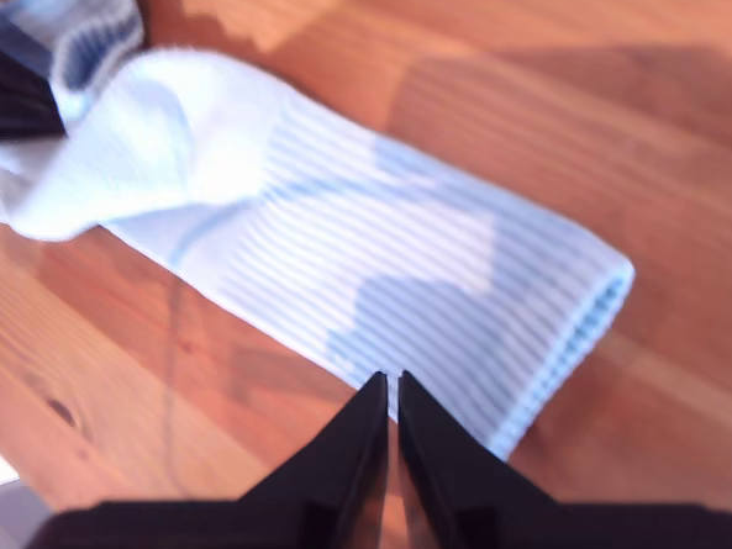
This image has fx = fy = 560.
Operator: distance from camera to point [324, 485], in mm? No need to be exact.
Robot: Somewhere near 82 mm.
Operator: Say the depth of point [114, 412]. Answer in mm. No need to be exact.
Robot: Its depth is about 210 mm.
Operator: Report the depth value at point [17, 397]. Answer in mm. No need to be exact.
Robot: Depth: 237 mm.
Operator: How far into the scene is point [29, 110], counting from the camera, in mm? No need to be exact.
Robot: Looks like 175 mm.
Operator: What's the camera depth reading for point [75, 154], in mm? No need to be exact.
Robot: The camera is 167 mm from point [75, 154].
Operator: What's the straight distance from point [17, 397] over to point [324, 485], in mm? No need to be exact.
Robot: ~209 mm
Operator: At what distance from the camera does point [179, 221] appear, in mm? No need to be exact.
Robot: About 178 mm from the camera.
